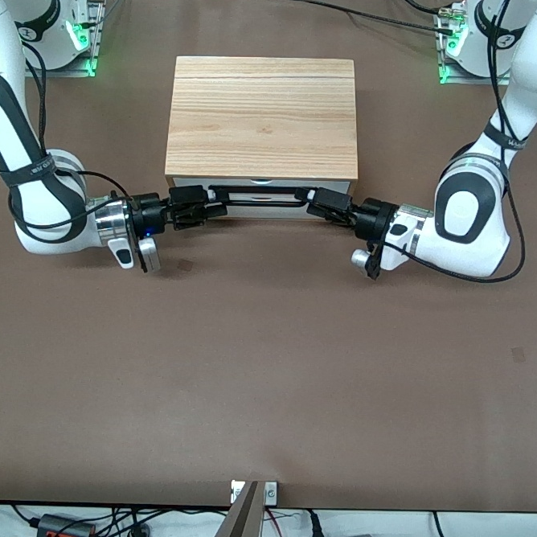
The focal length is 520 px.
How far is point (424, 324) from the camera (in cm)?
106.7
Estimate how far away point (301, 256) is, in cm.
111.7
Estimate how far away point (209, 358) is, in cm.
104.6
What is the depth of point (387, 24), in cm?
131.2
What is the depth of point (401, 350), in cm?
105.1
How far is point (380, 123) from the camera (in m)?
1.223
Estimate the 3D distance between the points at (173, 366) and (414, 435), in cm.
48.4
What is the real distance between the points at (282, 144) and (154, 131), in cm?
39.8
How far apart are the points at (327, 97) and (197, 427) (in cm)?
67.4
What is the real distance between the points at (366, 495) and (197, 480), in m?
0.314
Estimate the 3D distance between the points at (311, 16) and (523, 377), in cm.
96.0
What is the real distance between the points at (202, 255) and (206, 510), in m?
0.495
